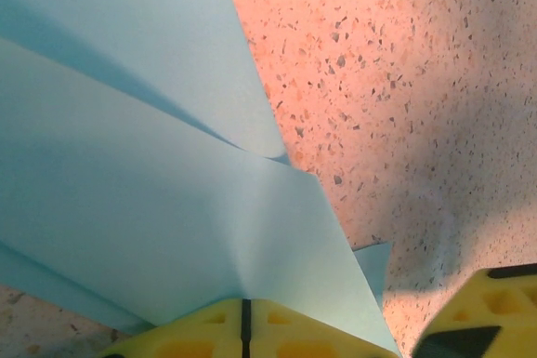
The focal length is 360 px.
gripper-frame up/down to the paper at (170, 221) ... 3.1 cm up
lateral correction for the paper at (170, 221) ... left
